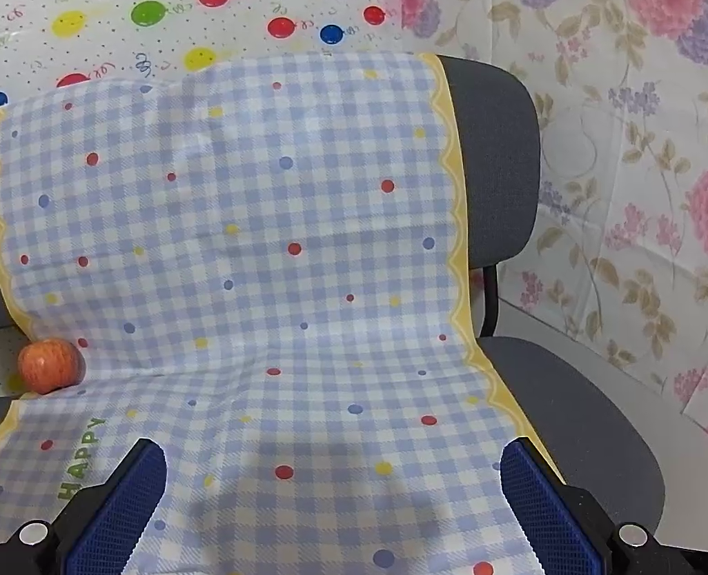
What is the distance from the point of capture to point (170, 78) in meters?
0.550

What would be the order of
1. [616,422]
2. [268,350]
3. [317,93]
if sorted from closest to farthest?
[616,422] → [317,93] → [268,350]

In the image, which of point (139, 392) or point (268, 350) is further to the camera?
point (268, 350)

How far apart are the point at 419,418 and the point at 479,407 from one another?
66 mm

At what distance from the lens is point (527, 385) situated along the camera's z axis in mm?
432

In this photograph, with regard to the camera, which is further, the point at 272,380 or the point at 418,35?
the point at 418,35

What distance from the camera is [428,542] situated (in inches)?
10.56

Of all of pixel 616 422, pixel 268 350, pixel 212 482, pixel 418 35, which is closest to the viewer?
pixel 212 482

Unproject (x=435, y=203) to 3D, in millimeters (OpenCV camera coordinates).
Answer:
(97, -100, 495)

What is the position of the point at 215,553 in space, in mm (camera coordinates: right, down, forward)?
(-95, 184, 243)

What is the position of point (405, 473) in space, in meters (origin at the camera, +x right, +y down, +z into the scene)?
(0.045, 0.155, 0.331)

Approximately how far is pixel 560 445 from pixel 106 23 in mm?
779

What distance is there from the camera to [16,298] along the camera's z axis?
400 millimetres

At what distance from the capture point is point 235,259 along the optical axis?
1.558ft

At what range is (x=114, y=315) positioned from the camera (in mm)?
449

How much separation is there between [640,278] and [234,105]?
1.826 ft

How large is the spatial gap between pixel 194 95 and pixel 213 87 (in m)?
0.024

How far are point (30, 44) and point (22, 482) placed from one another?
575 millimetres

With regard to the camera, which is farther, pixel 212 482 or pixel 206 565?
pixel 212 482

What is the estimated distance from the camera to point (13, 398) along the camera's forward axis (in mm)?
399

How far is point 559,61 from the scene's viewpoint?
50.1 centimetres

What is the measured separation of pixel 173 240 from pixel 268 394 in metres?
0.201

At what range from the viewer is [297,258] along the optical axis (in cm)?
48.8
